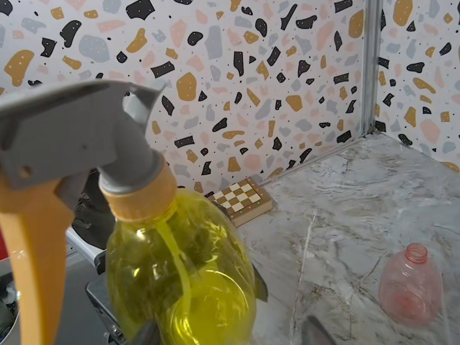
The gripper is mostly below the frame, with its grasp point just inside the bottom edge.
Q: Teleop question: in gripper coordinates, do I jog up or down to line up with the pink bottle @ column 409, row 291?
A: down
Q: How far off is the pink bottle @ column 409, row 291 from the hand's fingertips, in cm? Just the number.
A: 44.9
